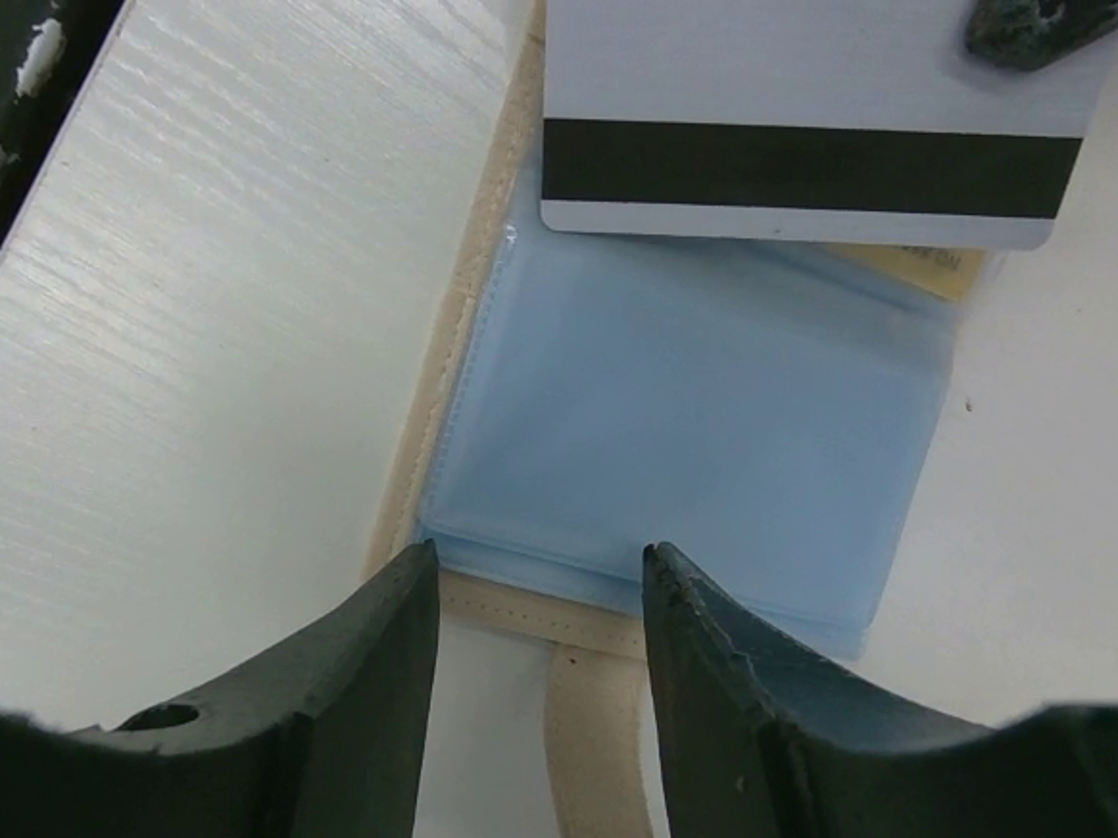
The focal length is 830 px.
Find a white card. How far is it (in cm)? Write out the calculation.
Pixel: (769, 120)
Edges: (547, 106), (1086, 129)
Apparent size = √((1086 - 547)² + (129 - 106)²) = 539 px
Real size ≈ 8.3 cm
Depth = focal length · real size / apparent size = 830 · 8.3 / 539 = 12.8 cm
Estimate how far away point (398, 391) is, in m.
0.146
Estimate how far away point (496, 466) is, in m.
0.146
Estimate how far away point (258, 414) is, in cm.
14.0
